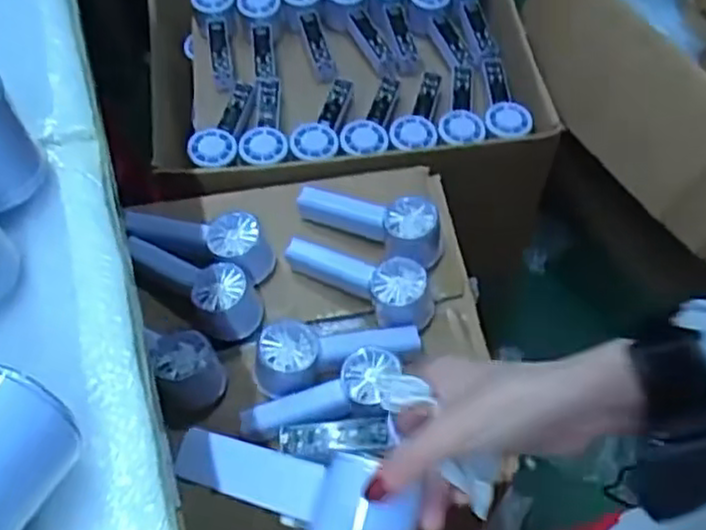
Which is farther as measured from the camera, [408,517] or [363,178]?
[363,178]

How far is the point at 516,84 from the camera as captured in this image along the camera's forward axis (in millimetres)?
956

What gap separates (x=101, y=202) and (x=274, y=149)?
0.470 m

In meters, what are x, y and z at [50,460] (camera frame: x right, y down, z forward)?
(-0.121, 0.078, 0.294)

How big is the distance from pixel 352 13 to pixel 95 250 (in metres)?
0.709

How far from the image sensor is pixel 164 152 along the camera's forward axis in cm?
82.4

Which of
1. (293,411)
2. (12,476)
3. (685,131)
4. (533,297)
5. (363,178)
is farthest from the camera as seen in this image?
(533,297)

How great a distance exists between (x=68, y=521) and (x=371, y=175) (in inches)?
22.08

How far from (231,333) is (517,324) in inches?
23.99

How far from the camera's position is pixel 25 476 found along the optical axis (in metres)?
0.286

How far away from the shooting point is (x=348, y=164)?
32.27 inches

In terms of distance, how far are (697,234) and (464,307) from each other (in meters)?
0.377

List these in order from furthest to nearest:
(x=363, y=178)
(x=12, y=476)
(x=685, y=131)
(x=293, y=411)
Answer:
(x=685, y=131)
(x=363, y=178)
(x=293, y=411)
(x=12, y=476)

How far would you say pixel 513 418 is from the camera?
0.366 m

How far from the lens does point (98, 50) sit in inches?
48.20

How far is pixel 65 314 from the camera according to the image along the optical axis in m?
0.366

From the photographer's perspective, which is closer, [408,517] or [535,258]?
[408,517]

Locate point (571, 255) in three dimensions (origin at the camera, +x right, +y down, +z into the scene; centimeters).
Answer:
(36.6, -1.6, 122.8)

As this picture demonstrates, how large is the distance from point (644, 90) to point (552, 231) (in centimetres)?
31.0

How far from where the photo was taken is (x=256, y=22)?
0.994 metres

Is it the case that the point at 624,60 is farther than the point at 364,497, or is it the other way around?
the point at 624,60

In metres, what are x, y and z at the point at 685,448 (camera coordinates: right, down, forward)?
(0.159, 0.088, 0.349)

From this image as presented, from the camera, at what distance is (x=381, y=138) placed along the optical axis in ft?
2.879
